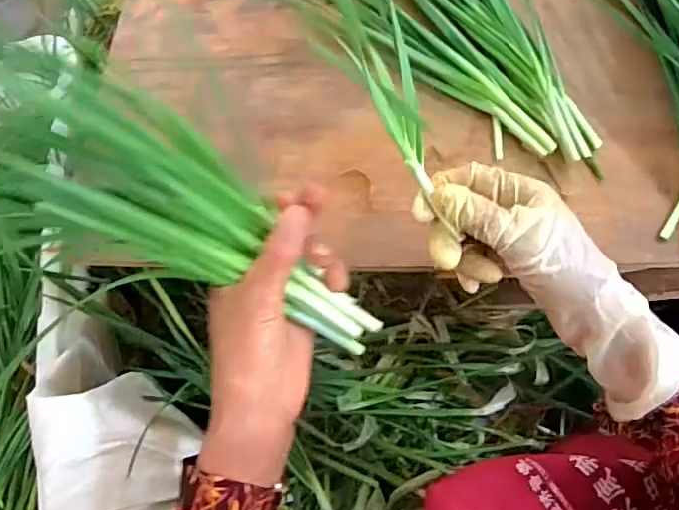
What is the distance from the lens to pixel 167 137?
0.322 m

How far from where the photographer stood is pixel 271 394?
1.027ft

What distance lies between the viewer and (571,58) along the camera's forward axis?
45.4 cm

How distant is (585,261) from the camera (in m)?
0.299

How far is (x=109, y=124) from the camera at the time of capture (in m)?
0.309

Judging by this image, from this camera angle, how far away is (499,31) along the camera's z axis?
0.447 m

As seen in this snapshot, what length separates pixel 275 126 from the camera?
456 millimetres

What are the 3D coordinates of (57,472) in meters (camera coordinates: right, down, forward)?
(-0.207, 0.168, 0.405)

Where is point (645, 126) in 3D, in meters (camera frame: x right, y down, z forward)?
(0.239, -0.094, 0.426)

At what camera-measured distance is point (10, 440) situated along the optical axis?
1.716 feet

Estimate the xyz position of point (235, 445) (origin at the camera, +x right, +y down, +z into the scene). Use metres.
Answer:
(-0.052, 0.099, 0.302)

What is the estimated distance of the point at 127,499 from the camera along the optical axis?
402 mm
